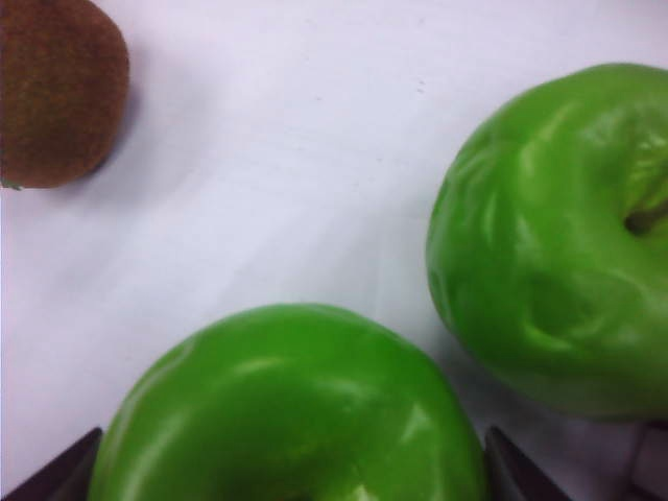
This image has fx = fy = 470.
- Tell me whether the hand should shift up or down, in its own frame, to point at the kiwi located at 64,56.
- Up
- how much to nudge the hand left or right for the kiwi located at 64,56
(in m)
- Left: 0.077 metres
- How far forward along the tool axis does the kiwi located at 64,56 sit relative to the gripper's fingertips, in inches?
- Approximately 3.6 inches
